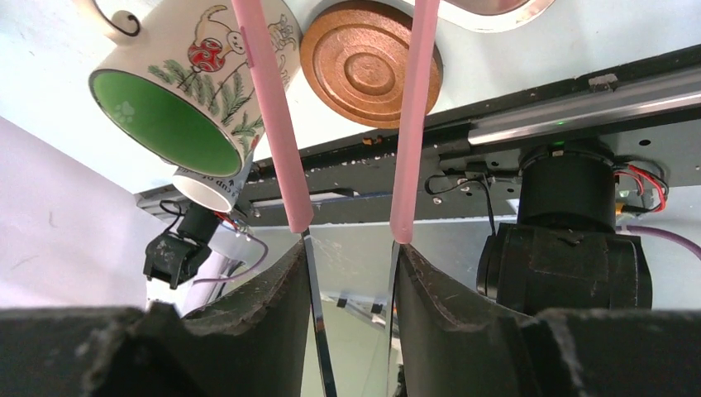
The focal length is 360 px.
Depth to point <108, 219>, please.
A. 69.2 inches
B. 32.7 inches
B
Depth to point <21, 141>, please.
A. 53.7 inches
B. 27.9 inches
B
Depth to point <296, 117>, please.
A. 6.8 inches
B. 14.1 inches
B
